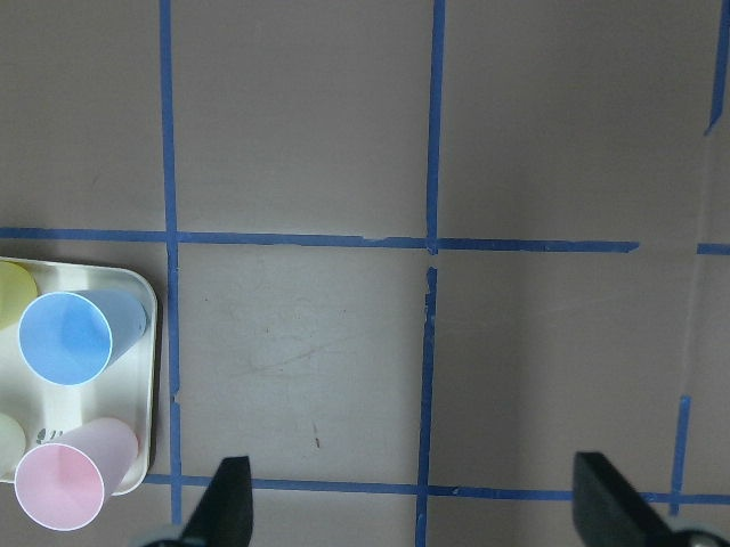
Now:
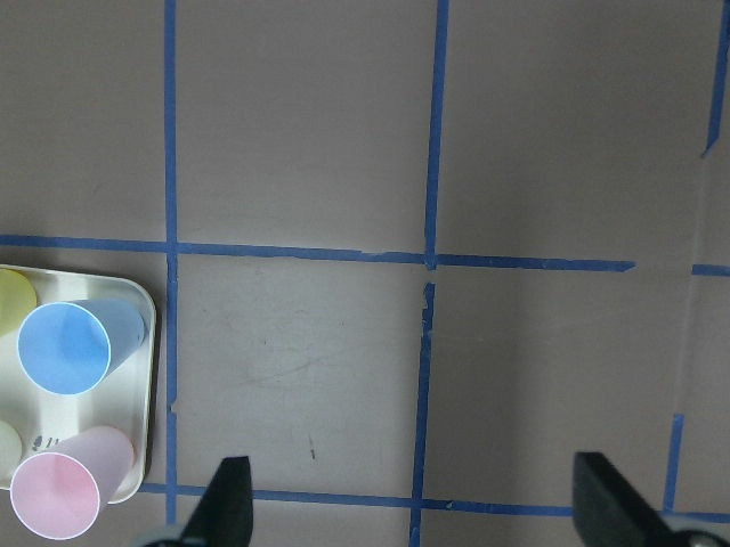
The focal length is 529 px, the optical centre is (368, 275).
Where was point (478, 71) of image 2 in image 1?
[477, 52]
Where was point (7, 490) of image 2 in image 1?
[10, 483]
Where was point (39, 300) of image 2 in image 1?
[39, 291]
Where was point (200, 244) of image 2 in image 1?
[200, 233]
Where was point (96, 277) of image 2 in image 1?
[96, 268]
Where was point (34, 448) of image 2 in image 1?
[38, 441]
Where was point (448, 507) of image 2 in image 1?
[455, 493]
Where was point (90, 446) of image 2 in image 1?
[94, 437]
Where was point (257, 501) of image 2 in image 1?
[261, 493]
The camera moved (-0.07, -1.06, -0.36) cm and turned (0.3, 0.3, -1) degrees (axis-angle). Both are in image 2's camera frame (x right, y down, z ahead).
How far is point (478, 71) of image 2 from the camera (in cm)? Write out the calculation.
In image 1: (477, 52)
Lens distortion: small
Without the rotation = (477, 52) rotated by (-0.3, -0.3, 1) degrees = (478, 57)
Parallax in y = 57 - 71 = -14 px
Pixels from centre = 57 - 275 = -218 px
Depth = (focal length * move down - pixels from centre * move ahead) / parallax = (529 * (-1.06) - (-218) * (-0.36)) / (-14) = (-560.74 - 78.48) / (-14) = -639.22 / (-14) = 45.7 cm
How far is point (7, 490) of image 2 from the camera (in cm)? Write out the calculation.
In image 1: (10, 483)
Lens distortion: small
Without the rotation = (10, 483) rotated by (-0.3, -0.3, 1) degrees = (2, 481)
Parallax in y = 481 - 490 = -9 px, too small to triangulate
Estimated depth ≈ 52.5 cm
